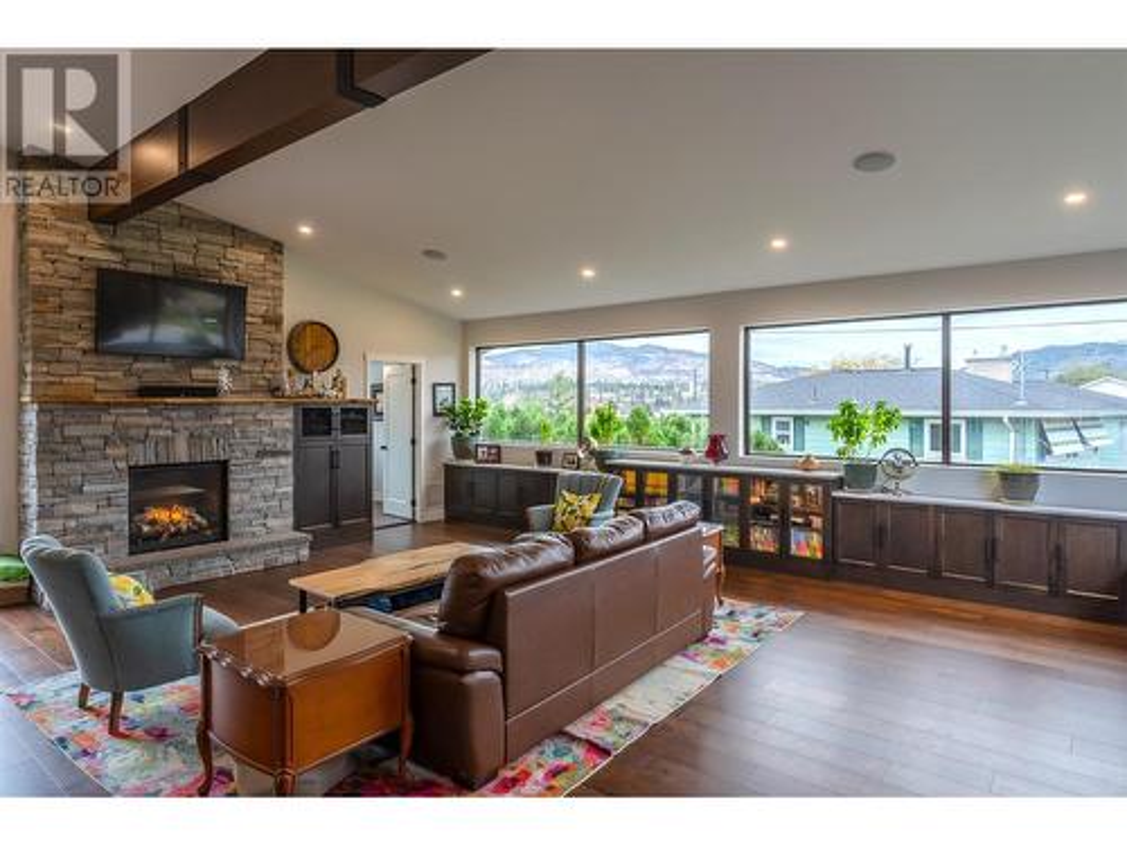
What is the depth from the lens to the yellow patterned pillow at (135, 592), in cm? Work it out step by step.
Edges: (110, 575), (155, 602)
Real size across the view ≈ 26.6 cm
Size in pixels = √((155 - 110)² + (602 - 575)²) = 52 px
Focal length ≈ 670 px
Distance from the camera = focal length · real size / size in pixels = 670 · 26.6 / 52 = 342.7 cm
